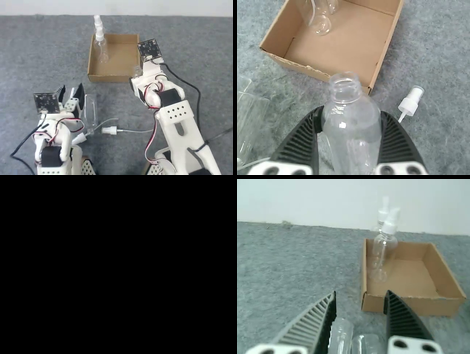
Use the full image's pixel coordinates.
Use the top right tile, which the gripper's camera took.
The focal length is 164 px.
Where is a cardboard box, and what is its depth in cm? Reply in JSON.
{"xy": [346, 47], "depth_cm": 28.4}
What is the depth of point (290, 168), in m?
0.075
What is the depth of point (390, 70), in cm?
27.5
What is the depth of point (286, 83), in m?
0.268
